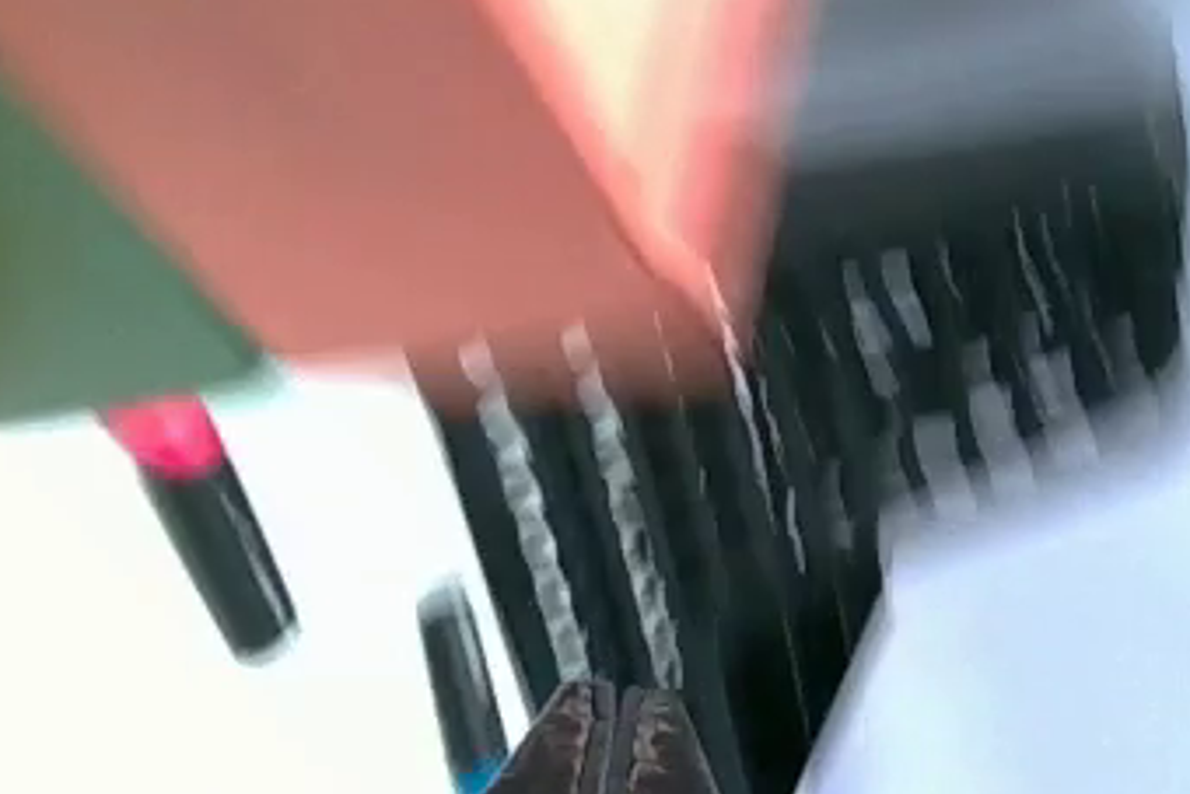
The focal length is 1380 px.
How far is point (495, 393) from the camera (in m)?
0.53
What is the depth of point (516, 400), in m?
0.52
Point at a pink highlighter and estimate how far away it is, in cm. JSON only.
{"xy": [187, 477], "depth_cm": 39.5}
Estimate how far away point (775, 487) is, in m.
0.51
